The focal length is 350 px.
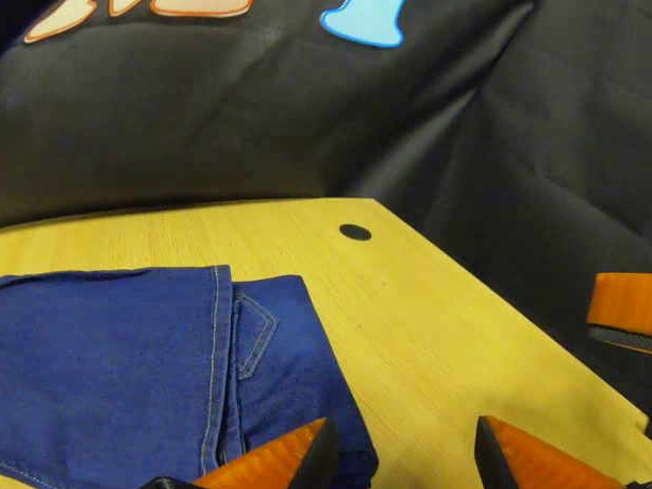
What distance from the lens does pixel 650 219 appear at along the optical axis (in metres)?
0.414

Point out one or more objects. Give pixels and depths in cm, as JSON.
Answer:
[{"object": "table", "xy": [436, 323], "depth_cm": 34.5}]

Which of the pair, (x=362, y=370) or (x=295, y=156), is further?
(x=295, y=156)

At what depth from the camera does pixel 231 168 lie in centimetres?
50.3

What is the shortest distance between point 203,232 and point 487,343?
381mm

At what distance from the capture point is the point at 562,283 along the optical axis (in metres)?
0.508

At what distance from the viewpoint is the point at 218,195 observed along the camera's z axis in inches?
20.60

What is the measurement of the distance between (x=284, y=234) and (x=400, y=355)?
24.6 centimetres

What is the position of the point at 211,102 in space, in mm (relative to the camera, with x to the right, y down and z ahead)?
(-169, -221, 414)

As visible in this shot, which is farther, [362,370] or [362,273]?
[362,273]

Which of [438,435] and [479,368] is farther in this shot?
[479,368]

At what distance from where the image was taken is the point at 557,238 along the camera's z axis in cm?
51.1

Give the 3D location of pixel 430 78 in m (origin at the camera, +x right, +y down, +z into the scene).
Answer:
(0.162, -0.347, 0.527)

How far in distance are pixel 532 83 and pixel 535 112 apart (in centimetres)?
6.8

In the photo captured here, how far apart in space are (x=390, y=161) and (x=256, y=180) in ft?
0.831

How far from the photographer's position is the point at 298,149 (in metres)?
0.541

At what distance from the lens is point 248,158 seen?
50.7 centimetres

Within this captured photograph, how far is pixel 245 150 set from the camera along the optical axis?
1.619 feet
